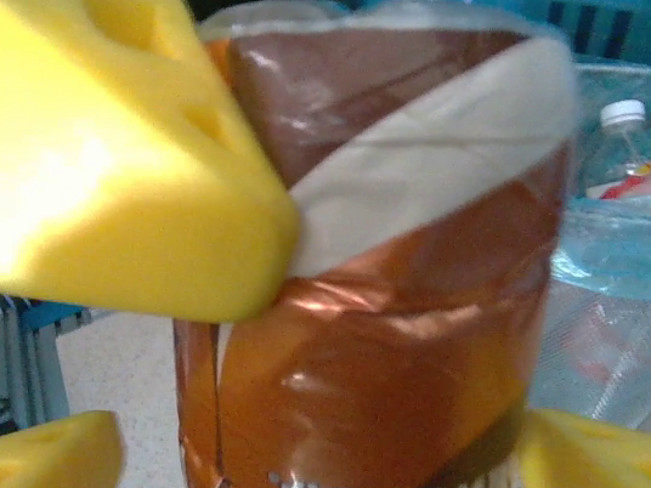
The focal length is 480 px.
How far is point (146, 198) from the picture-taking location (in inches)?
1.69

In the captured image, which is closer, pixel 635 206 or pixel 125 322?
pixel 635 206

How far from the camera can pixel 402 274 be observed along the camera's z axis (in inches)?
1.99

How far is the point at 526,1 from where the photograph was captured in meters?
0.642

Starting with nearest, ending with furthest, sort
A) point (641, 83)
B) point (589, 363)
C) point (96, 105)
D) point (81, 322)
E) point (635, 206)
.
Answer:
point (96, 105)
point (635, 206)
point (589, 363)
point (641, 83)
point (81, 322)

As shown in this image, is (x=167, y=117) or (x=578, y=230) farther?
(x=578, y=230)

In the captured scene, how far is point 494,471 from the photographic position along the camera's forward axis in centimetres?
6.4

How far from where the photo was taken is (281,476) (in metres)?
0.060

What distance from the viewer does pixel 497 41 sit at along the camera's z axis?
0.157 feet

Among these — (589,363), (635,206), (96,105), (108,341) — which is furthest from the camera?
(108,341)

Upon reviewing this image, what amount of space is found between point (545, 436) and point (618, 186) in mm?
338

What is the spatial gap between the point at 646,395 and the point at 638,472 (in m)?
0.381

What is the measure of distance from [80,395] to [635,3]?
0.765 metres

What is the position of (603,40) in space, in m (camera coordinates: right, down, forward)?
(0.330, -0.242, 0.577)

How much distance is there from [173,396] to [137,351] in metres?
0.095

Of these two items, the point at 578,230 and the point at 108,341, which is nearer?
the point at 578,230

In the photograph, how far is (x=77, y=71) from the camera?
1.56 inches

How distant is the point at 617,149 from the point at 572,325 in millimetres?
191

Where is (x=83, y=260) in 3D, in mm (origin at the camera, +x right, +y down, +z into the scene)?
(-24, 2, 46)

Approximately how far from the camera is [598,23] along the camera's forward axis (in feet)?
1.889

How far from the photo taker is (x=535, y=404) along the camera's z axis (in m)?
0.397

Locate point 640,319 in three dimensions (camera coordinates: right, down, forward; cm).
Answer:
(20.2, 4.9, 30.7)

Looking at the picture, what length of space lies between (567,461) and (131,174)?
7.9cm
